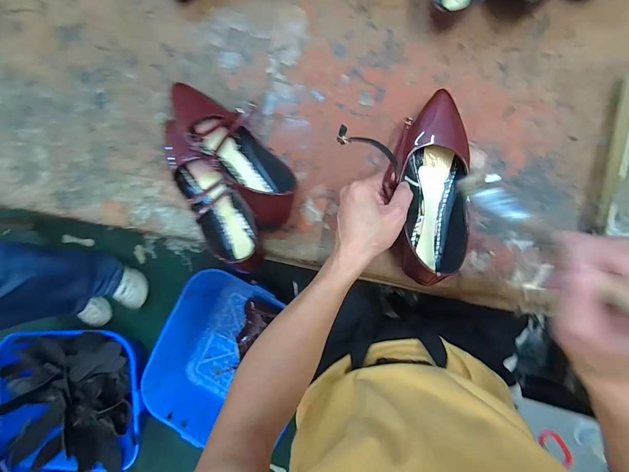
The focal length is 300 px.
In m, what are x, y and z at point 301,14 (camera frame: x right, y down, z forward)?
(-0.019, -0.320, 0.441)

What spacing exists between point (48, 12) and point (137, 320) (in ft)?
3.708

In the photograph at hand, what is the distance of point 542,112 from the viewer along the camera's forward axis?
15.80 inches

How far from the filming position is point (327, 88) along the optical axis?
43.7 cm

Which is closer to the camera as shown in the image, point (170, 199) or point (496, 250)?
point (496, 250)

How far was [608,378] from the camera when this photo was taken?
0.237 meters

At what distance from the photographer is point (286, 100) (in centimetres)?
44.6

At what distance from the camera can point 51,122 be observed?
49.3 centimetres

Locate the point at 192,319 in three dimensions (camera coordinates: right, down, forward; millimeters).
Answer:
(-482, 330, 1200)

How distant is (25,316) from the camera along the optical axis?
1.077m

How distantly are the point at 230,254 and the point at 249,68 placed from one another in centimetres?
27.7

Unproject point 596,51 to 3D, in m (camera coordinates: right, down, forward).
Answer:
(0.359, -0.235, 0.388)

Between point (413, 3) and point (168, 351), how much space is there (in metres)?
1.277

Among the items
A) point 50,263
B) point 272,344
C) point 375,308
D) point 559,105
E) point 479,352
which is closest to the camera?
point 272,344

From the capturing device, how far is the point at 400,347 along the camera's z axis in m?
0.484

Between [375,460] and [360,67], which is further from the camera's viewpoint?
[360,67]

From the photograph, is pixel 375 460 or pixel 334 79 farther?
pixel 334 79

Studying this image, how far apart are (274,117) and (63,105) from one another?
345 mm

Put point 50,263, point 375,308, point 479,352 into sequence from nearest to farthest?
point 479,352 → point 375,308 → point 50,263

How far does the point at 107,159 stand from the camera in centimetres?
49.4

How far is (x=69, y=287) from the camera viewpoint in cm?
110.1

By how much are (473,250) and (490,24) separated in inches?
11.90

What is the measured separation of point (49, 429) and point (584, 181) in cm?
184.9
